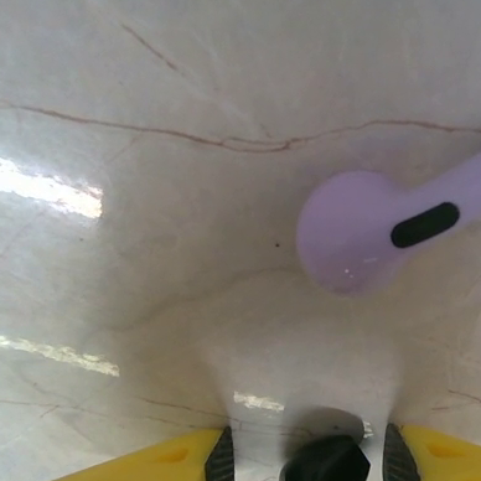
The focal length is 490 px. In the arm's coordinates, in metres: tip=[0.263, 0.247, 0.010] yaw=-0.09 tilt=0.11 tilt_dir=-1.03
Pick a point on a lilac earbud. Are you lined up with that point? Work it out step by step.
Lilac earbud: at (362, 223)
Spot straight below the gripper: (308, 452)
Offset right in the picture ≈ 0.005 m
Offset up in the picture ≈ 0.055 m
Picture right, in the arm's axes = (cos(yaw), sin(yaw)) = (cos(-0.09), sin(-0.09)) = (0.996, -0.090)
Picture up, in the arm's axes = (-sin(yaw), cos(yaw)) = (0.090, 0.996)
Move = offset right · picture right + offset up · picture up = 0.005 · (0.996, -0.090) + 0.055 · (0.090, 0.996) = (0.010, 0.054) m
New position = tip + move = (0.263, 0.247) + (0.010, 0.054) = (0.273, 0.301) m
Distance to move = √(0.010² + 0.054²) = 0.055 m
Lined up (within 0.02 m)? 0.055 ≥ 0.02, so no
